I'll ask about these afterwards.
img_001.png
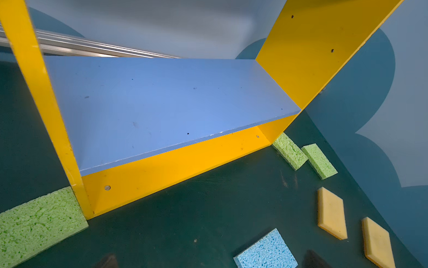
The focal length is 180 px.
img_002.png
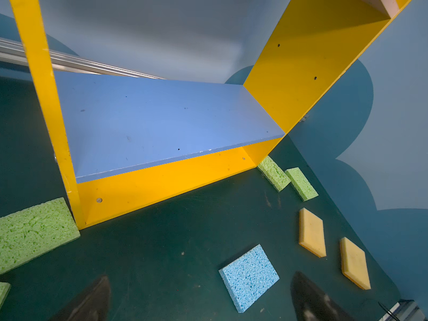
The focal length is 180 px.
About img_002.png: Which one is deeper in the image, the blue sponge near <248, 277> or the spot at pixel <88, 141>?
I'd go with the blue sponge near <248, 277>.

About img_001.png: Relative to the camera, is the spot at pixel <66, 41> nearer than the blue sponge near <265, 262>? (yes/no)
no

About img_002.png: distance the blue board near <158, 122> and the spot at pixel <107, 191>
Estimated: 161 millimeters.

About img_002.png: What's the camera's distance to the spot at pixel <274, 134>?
Depth: 472 millimeters.

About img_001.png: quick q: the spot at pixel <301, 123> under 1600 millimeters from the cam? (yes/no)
yes

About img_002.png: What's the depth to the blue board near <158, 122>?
That's 308 millimeters.

